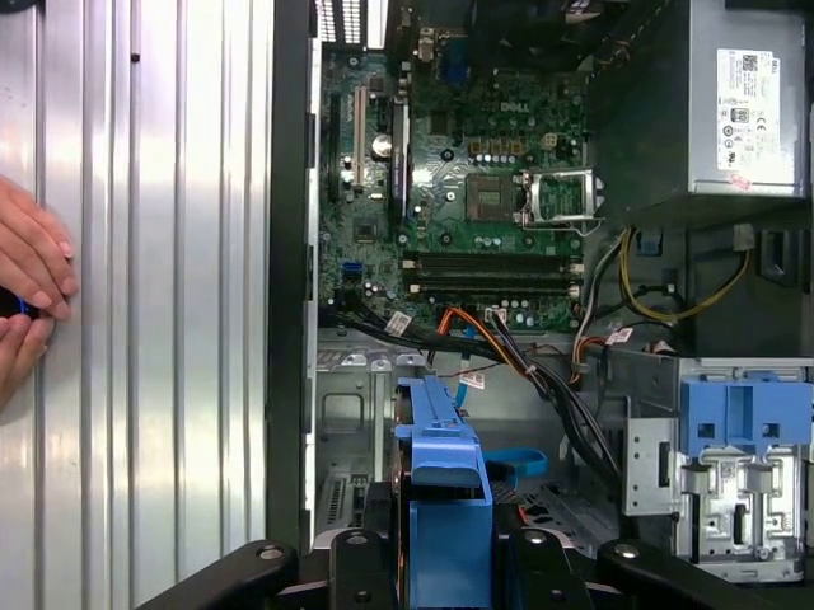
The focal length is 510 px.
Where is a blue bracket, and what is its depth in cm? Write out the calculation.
Location: (753, 413)
Edge pixels: (745, 376), (747, 450)
Apparent size = √((747 − 745)² + (450 − 376)²) = 74 px
Actual size ≈ 4.7 cm
Depth = focal length × actual size / apparent size = 510 × 4.7 / 74 = 32.4 cm
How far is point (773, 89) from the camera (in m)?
0.32
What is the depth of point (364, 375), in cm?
45.6
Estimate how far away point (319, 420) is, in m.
0.45
